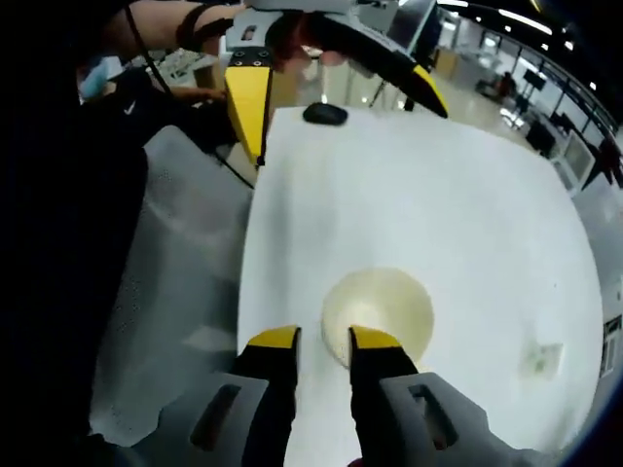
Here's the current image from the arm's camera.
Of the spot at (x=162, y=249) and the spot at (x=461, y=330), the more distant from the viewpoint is the spot at (x=461, y=330).
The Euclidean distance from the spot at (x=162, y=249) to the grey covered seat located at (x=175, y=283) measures 4 cm.
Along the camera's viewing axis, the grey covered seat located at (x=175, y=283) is 18 cm out.
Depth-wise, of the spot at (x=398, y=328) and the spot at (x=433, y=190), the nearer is the spot at (x=398, y=328).
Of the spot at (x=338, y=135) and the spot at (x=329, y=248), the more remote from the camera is the spot at (x=338, y=135).
